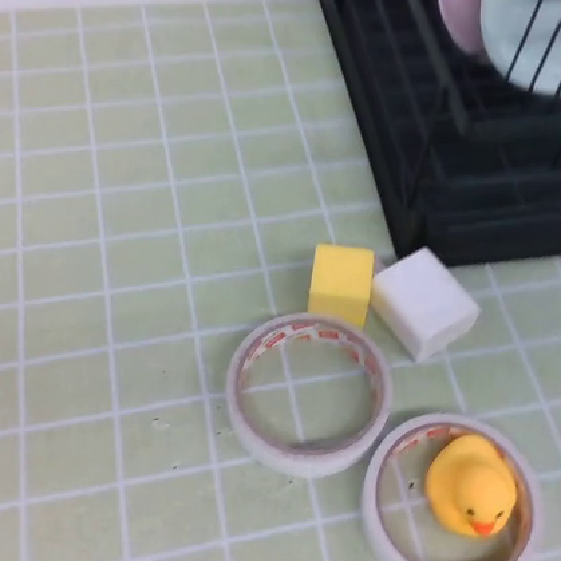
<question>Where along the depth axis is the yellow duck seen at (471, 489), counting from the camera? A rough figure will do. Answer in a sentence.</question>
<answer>The camera sees the yellow duck seen at (471, 489) at a depth of 16 inches.</answer>
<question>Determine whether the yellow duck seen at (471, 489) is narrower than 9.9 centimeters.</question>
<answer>yes</answer>
